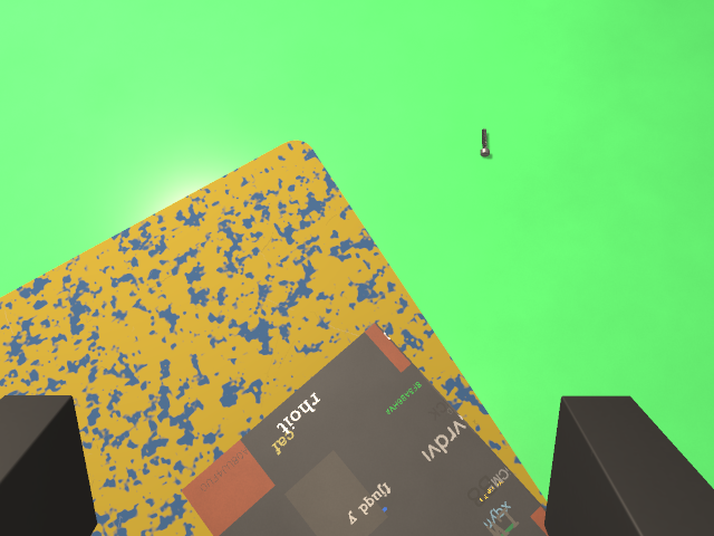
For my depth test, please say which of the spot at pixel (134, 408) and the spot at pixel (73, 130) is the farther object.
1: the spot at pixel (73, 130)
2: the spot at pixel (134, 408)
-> 1
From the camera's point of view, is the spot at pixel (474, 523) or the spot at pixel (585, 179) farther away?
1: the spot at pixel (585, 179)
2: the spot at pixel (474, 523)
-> 1
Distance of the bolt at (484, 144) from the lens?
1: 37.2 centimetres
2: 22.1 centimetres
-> 1
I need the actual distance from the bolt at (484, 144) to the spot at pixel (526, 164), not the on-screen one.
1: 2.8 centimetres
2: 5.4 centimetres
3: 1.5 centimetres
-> 1
